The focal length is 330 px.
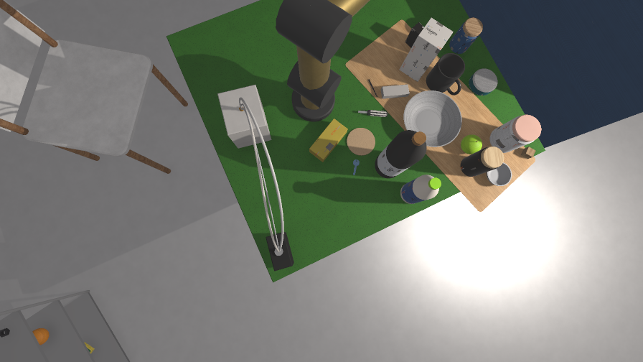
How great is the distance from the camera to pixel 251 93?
95.4 centimetres

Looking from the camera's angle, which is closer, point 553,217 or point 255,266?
point 255,266

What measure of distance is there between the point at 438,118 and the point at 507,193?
3.260 ft

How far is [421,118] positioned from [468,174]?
0.772ft

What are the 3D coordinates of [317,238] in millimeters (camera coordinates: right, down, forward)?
(-12, 178, 1044)

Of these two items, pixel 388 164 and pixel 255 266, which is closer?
pixel 388 164

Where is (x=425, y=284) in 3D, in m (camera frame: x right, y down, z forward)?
(0.543, 0.539, 1.741)

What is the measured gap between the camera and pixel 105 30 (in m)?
1.886

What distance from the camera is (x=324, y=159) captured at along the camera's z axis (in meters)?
1.061

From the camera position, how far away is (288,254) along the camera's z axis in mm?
910

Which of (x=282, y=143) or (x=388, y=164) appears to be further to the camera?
(x=282, y=143)

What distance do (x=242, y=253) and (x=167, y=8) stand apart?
1463 mm

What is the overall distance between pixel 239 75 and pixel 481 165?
81.4cm

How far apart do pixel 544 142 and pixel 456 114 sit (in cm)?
57.5

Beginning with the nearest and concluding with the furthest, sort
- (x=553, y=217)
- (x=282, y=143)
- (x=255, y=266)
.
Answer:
(x=282, y=143)
(x=255, y=266)
(x=553, y=217)

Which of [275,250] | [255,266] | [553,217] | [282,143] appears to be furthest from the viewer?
[553,217]

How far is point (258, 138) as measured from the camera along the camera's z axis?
40.69 inches

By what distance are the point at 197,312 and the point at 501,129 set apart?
5.128ft

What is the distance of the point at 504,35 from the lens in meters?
1.355

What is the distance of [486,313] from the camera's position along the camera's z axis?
173.1 cm

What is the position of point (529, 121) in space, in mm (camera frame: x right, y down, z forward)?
(614, -175, 990)

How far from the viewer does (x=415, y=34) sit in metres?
1.090

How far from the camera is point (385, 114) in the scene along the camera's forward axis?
1.101 m
